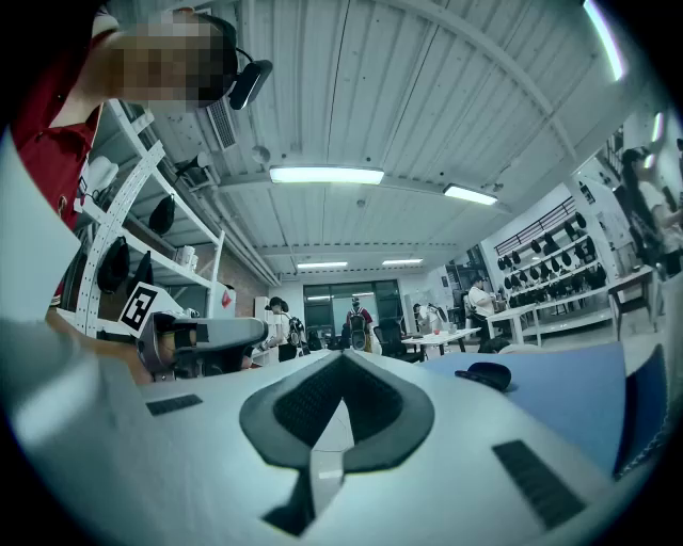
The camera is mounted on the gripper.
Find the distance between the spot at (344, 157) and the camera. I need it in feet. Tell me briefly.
The depth at the spot at (344, 157) is 5.9 ft.
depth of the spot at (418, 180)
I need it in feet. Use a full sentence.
In this image, the depth of the spot at (418, 180) is roughly 7.3 ft.
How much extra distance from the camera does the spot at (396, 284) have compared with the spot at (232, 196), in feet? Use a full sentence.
Measured from the camera, the spot at (396, 284) sits behind the spot at (232, 196) by 10.3 ft.
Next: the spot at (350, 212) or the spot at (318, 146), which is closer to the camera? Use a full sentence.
Checking the spot at (350, 212) against the spot at (318, 146), the one with less depth is the spot at (318, 146).
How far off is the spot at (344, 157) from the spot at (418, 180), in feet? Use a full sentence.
A straight line from the spot at (418, 180) to the spot at (344, 157) would be 4.1 ft long.
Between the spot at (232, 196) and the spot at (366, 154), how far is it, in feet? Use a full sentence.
distance from the spot at (366, 154) to the spot at (232, 196) is roughly 6.8 ft
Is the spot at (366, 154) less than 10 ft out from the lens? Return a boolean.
true
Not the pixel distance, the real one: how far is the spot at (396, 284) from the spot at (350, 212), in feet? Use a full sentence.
Between the spot at (396, 284) and the spot at (350, 212), the distance is 10.6 ft.
